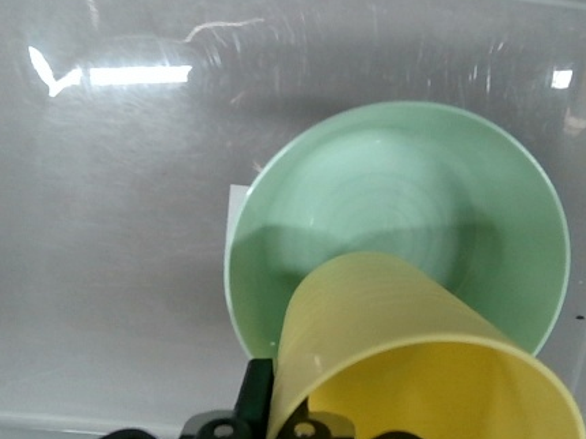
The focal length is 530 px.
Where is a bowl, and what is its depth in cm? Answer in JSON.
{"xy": [401, 199], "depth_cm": 22.3}
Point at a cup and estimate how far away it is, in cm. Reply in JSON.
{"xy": [414, 382], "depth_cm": 19.1}
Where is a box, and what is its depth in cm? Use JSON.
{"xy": [74, 233], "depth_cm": 22.1}
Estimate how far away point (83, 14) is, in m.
0.199
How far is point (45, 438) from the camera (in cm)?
23.9
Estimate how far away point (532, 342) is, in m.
0.195
